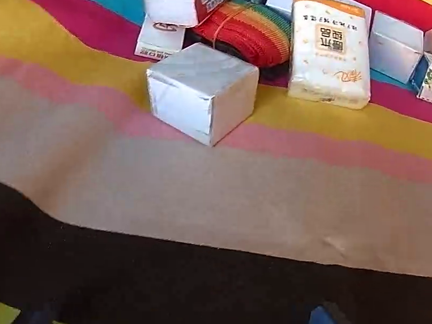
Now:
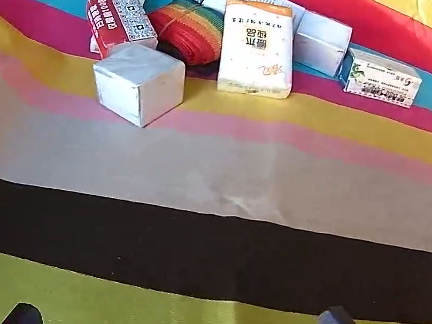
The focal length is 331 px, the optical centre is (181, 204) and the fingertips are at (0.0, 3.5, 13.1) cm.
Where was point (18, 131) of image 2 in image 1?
[57, 156]
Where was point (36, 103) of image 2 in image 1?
[74, 118]
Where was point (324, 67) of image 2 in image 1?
[397, 72]
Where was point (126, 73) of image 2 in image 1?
[193, 81]
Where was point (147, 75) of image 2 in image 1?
[220, 83]
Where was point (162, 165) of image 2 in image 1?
[242, 197]
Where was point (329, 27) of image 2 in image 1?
[400, 27]
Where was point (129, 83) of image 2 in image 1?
[198, 94]
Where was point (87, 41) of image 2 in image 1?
[132, 42]
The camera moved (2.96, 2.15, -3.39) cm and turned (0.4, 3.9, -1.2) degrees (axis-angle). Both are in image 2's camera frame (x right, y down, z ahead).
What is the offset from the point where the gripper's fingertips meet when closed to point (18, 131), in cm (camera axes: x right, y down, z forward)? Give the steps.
Match in image 1: (57, 156)
Lens distortion: too large to triangulate
Depth by eye ≈ 19.6 cm
Right of the camera ≈ -10.7 cm
Down from the camera ≈ -4.8 cm
Offset = (right, down, depth) - fingertips = (-10.7, -4.8, 19.6) - (0.0, 3.5, 13.1) = (-10.7, -8.3, 6.5) cm
Would the fingertips close on that exact spot? no
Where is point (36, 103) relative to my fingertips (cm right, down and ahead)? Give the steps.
Match in image 1: (74, 118)
Lens distortion: too large to triangulate
Depth by eye ≈ 21.2 cm
Right of the camera ≈ -10.3 cm
Down from the camera ≈ -7.2 cm
Offset = (right, down, depth) - fingertips = (-10.3, -7.2, 21.2) - (0.0, 3.5, 13.1) = (-10.3, -10.7, 8.1) cm
Would the fingertips close on that exact spot? no
